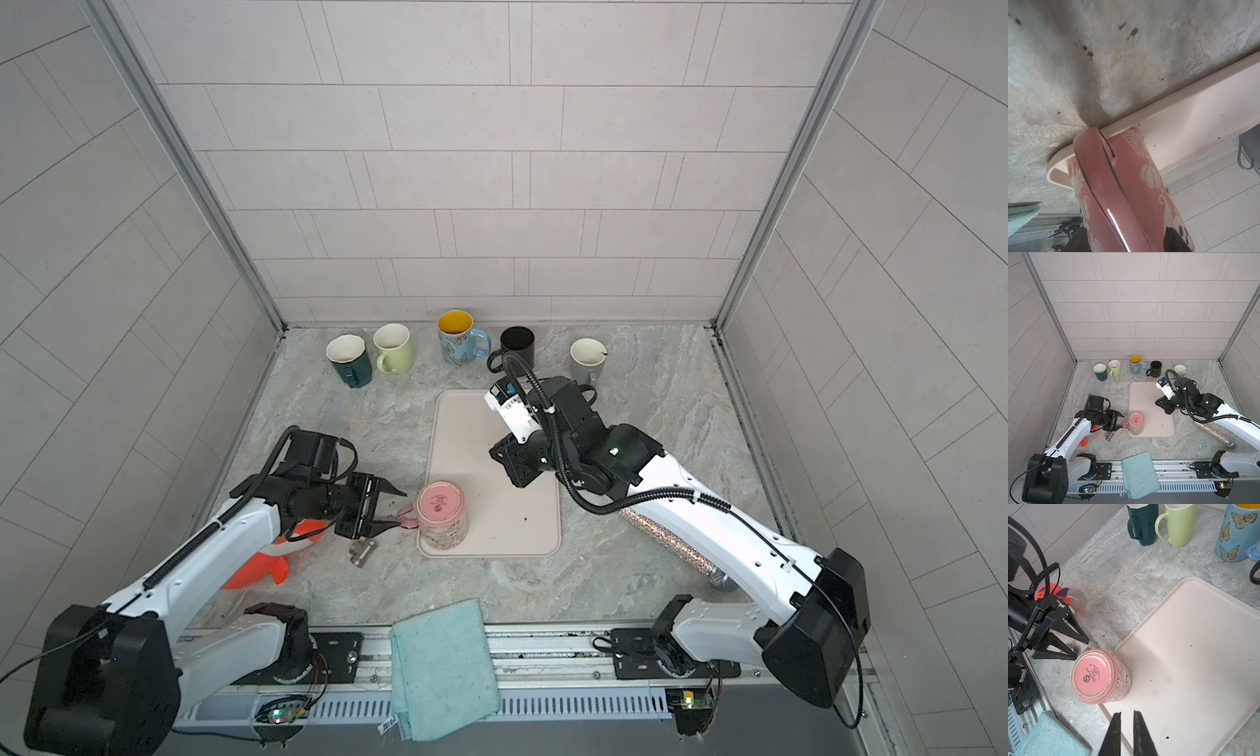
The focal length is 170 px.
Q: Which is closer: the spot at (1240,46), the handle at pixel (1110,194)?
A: the handle at pixel (1110,194)
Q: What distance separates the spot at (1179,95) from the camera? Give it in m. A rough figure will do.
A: approx. 0.15 m
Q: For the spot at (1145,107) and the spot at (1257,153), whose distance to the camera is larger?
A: the spot at (1257,153)
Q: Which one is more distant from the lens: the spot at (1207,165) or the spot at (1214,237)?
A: the spot at (1207,165)
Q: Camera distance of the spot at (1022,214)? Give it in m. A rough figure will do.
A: approx. 0.20 m
